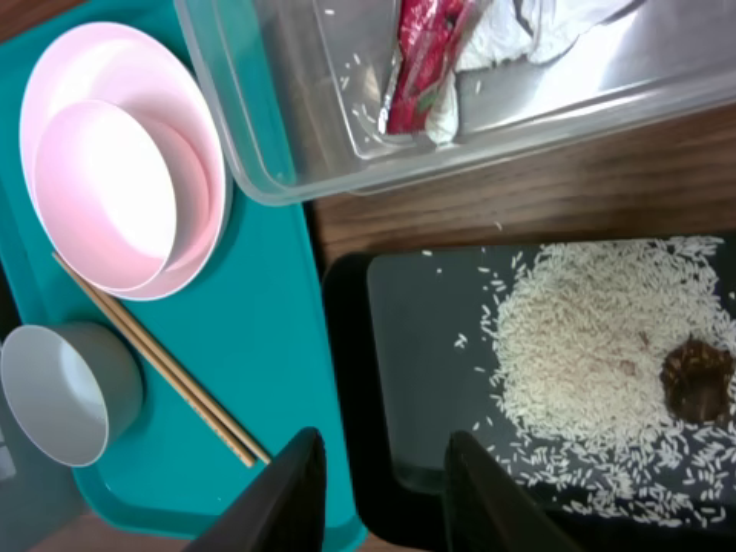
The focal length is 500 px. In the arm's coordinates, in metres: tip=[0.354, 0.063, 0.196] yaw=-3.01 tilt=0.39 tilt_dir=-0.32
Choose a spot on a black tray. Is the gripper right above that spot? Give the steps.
Black tray: at (394, 460)
Going straight down, the gripper lands at: (508, 250)
Offset right in the image: about -0.065 m
Offset up in the image: about -0.152 m
Image right, in the arm's axes = (cos(yaw), sin(yaw)) = (cos(-3.01), sin(-3.01)) = (-0.991, -0.131)
Image up, in the arm's axes = (-sin(yaw), cos(yaw)) = (0.131, -0.991)
Move = offset right * image right + offset up * image up = -0.065 * (-0.991, -0.131) + (-0.152) * (0.131, -0.991) = (0.045, 0.159) m
Goal = tip + move = (0.354, 0.063) + (0.045, 0.159) = (0.399, 0.222) m
Length of the move = sqrt(0.045^2 + 0.159^2) = 0.165 m
Lined up (within 0.02 m)? 0.165 >= 0.02, so no
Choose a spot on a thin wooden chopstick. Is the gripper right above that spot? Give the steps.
Thin wooden chopstick: at (174, 373)
Going straight down, the gripper lands at: (508, 250)
Offset right in the image: about -0.249 m
Offset up in the image: about -0.118 m
Image right, in the arm's axes = (cos(yaw), sin(yaw)) = (cos(-3.01), sin(-3.01)) = (-0.991, -0.131)
Image up, in the arm's axes = (-sin(yaw), cos(yaw)) = (0.131, -0.991)
Move = offset right * image right + offset up * image up = -0.249 * (-0.991, -0.131) + (-0.118) * (0.131, -0.991) = (0.231, 0.150) m
Goal = tip + move = (0.354, 0.063) + (0.231, 0.150) = (0.585, 0.213) m
Length of the move = sqrt(0.231^2 + 0.150^2) = 0.275 m
Lined up (within 0.02 m)? 0.275 >= 0.02, so no
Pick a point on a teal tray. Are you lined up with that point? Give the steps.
Teal tray: at (238, 324)
Going straight down, the gripper lands at: (508, 250)
Offset right in the image: about -0.187 m
Offset up in the image: about -0.070 m
Image right, in the arm's axes = (cos(yaw), sin(yaw)) = (cos(-3.01), sin(-3.01)) = (-0.991, -0.131)
Image up, in the arm's axes = (-sin(yaw), cos(yaw)) = (0.131, -0.991)
Move = offset right * image right + offset up * image up = -0.187 * (-0.991, -0.131) + (-0.070) * (0.131, -0.991) = (0.176, 0.094) m
Goal = tip + move = (0.354, 0.063) + (0.176, 0.094) = (0.530, 0.157) m
Length of the move = sqrt(0.176^2 + 0.094^2) = 0.200 m
Lined up (within 0.02 m)? 0.200 >= 0.02, so no
